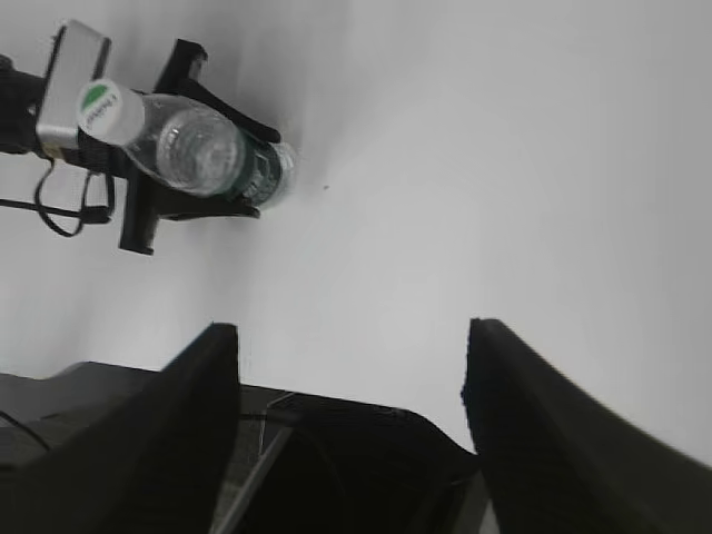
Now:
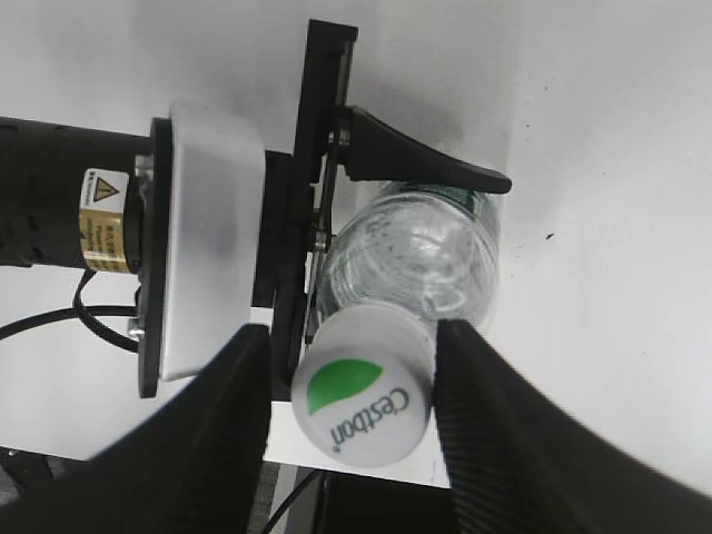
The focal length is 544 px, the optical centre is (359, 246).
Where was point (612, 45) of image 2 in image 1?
[387, 23]
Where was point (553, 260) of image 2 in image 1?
[363, 167]
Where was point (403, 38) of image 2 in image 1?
[275, 23]
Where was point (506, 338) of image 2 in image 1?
[335, 232]
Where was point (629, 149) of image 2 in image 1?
[401, 86]
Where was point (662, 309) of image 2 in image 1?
[434, 204]
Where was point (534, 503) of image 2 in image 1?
on the gripper
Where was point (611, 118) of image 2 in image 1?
[389, 67]
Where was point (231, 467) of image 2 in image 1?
on the gripper
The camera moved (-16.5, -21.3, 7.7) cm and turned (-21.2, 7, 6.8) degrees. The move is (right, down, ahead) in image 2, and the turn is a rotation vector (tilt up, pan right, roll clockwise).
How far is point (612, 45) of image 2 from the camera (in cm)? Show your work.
Same point in image 1: (387, 23)
Lens distortion: small
Corrected for the turn = (387, 23) rotated by (21.2, -7, -6.8) degrees = (270, -270)
Shift in x = 270 − 612 = -342 px
Pixels from centre = 270 − 359 = -89 px
Depth = (focal length × move right − pixels from centre × move ahead) / shift = (544 × (-16.5) − (-89) × 7.7) / (-342) = (-8976 − (-685.3)) / (-342) = -8290.7 / (-342) = 24.2 cm
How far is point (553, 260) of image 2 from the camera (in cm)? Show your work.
Same point in image 1: (363, 167)
Lens distortion: small
Corrected for the turn = (363, 167) rotated by (21.2, -7, -6.8) degrees = (268, -58)
Shift in y = -58 − 260 = -318 px
Pixels from centre = -58 − 246 = -304 px
Depth = (focal length × move down − pixels from centre × move ahead) / shift = (544 × (-21.3) − (-304) × 7.7) / (-318) = (-11587.2 − (-2340.8)) / (-318) = -9246.4 / (-318) = 29.1 cm
